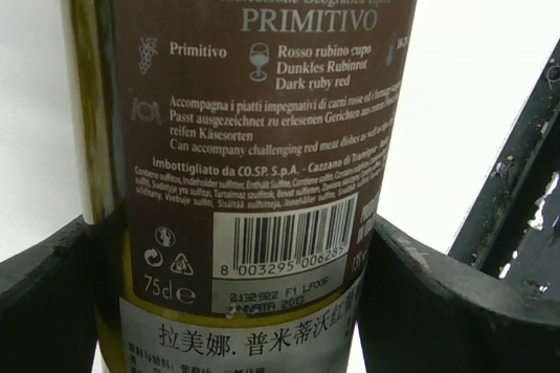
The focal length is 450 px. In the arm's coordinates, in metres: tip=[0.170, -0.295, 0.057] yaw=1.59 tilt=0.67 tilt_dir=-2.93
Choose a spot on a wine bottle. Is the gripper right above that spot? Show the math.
Wine bottle: pixel (240, 3)
Spot straight below the gripper: (230, 213)
Offset right in the picture ≈ 0.013 m
Offset up in the picture ≈ 0.059 m
Picture right, in the arm's axes = (cos(yaw), sin(yaw)) = (cos(1.59), sin(1.59)) = (-0.019, 1.000)
Picture up, in the arm's axes = (-sin(yaw), cos(yaw)) = (-1.000, -0.019)
Move = offset right · picture right + offset up · picture up = 0.013 · (-0.019, 1.000) + 0.059 · (-1.000, -0.019) = (-0.059, 0.012) m
Target = tip + move = (0.170, -0.295) + (-0.059, 0.012) = (0.111, -0.283) m
Distance to move = √((-0.059)² + 0.012²) = 0.060 m
Lined up (within 0.02 m)? 0.060 ≥ 0.02, so no
